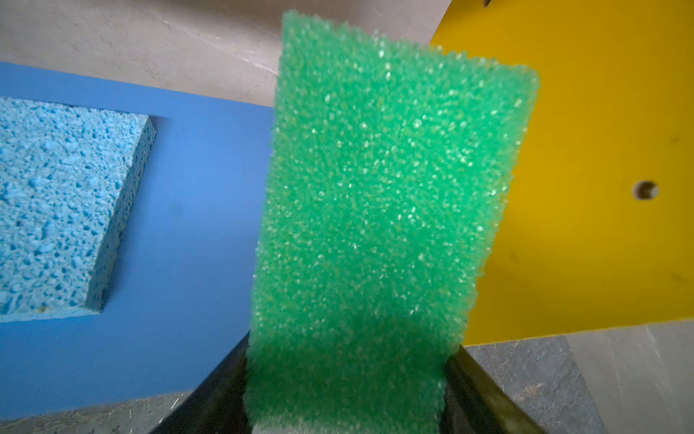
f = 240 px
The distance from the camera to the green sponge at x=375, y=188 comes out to 2.5in.
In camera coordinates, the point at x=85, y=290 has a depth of 4.5in.
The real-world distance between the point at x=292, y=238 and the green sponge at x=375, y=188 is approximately 1.0in.
